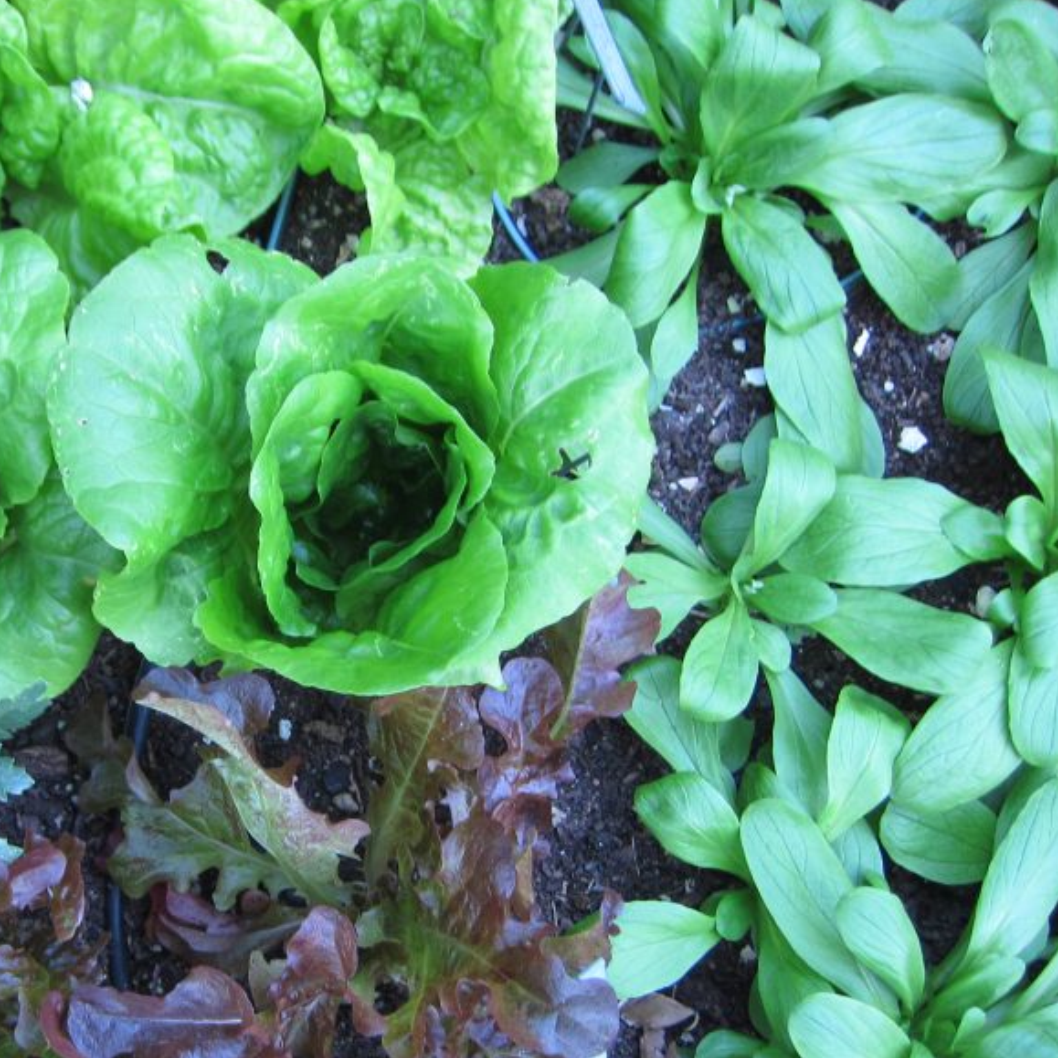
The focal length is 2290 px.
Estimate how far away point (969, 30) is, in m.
1.040
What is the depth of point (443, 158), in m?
0.924
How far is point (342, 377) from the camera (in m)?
0.816
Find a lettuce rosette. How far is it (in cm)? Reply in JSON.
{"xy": [346, 457], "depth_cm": 86.5}
